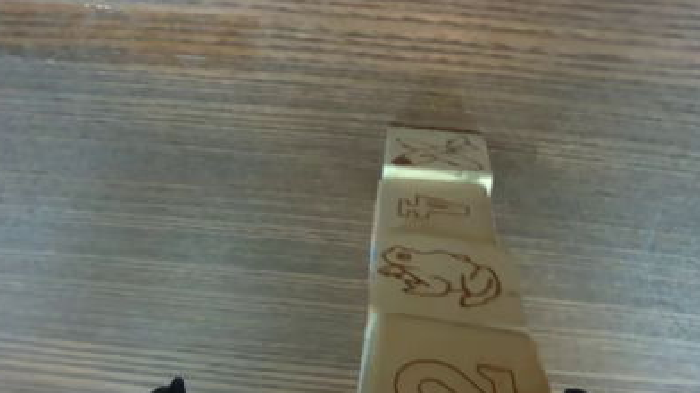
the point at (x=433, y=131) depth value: 0.182 metres
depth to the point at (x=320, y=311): 0.225 metres
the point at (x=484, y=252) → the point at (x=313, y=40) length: 0.086 metres
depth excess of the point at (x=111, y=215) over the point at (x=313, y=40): 0.039 metres
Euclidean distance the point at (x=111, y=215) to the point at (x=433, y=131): 0.120 metres
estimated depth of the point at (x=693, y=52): 0.164 metres
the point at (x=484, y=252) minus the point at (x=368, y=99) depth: -0.054 metres
